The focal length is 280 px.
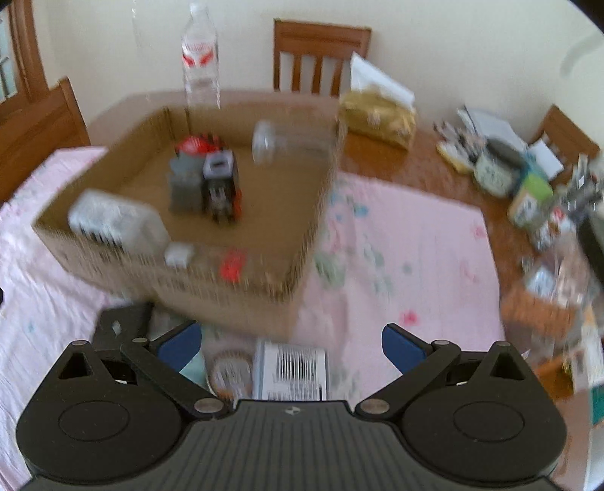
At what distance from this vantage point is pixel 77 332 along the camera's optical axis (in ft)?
0.649

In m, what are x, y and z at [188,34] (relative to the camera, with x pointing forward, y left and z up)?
(0.325, 0.169, 0.365)

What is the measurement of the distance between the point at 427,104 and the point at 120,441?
1.360 m

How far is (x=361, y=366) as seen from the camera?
199 mm

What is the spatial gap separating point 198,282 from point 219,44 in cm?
128.2

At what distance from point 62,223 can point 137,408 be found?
0.265 m

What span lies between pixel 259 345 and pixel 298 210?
5.68 inches

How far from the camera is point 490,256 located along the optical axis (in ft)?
0.901

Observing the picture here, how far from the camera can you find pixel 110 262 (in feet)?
0.555

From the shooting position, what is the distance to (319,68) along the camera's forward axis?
3.132 feet

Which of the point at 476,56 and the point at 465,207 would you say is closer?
the point at 465,207

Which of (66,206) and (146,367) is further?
(66,206)

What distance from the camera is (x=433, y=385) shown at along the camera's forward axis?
66 mm

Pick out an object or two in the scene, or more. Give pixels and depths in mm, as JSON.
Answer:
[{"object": "barcoded packet", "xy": [291, 370], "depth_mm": 182}]

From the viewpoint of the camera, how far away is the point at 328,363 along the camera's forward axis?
0.201 m

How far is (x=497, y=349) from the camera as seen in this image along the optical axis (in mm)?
72

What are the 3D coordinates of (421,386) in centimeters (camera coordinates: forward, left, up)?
(6.2, -3.3, -3.3)

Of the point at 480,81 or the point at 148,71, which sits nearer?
the point at 480,81
